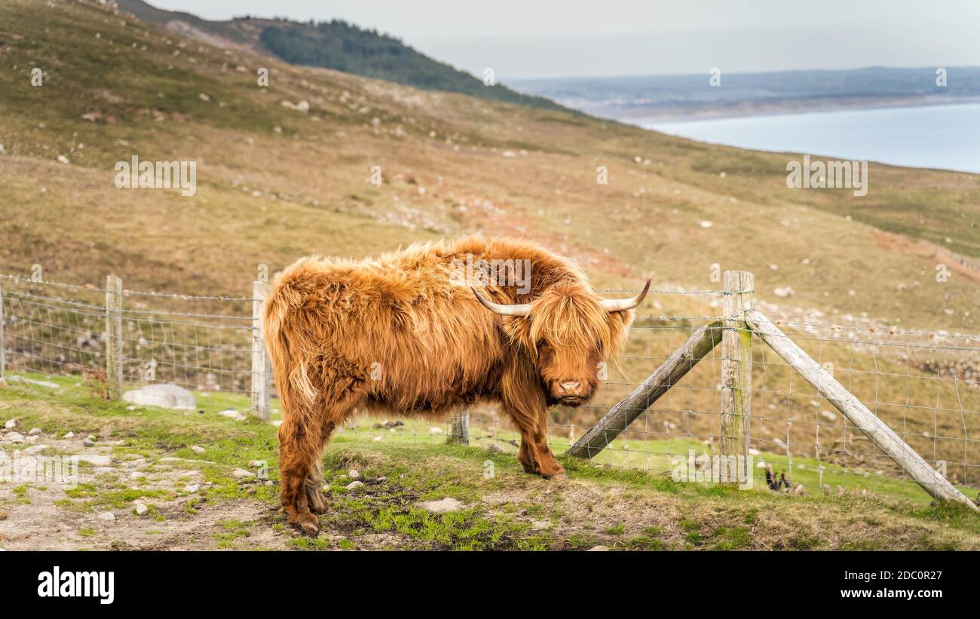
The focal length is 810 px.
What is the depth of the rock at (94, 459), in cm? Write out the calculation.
Edge pixels: (72, 458), (111, 459)
Real size ~ 37.5 cm
Apparent size = sqrt((111 - 72)**2 + (459 - 458)**2) = 39 px
Distance from the camera = focal length * real size / apparent size = 810 * 37.5 / 39 = 778.8 cm
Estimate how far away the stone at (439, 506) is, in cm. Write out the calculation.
Edge pixels: (422, 508), (462, 501)
Real size ~ 32.6 cm
Apparent size = sqrt((462 - 422)**2 + (508 - 501)**2) = 41 px
Distance from the camera = focal length * real size / apparent size = 810 * 32.6 / 41 = 644.0 cm
